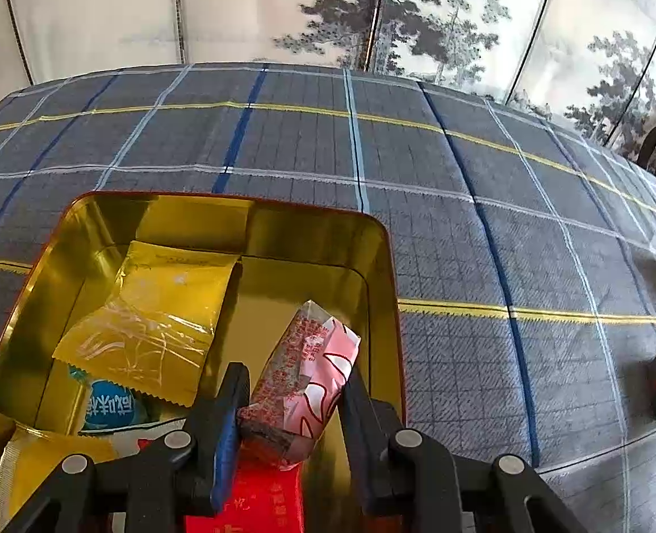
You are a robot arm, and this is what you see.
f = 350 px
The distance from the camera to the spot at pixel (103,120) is 29cm.
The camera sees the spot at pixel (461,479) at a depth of 7cm.
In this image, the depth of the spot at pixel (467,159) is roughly 32cm.
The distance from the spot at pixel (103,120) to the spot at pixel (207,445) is 36cm.
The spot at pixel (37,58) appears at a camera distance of 61cm.
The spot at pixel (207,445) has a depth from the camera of 7cm.
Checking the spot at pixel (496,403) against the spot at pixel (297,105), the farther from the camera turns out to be the spot at pixel (297,105).
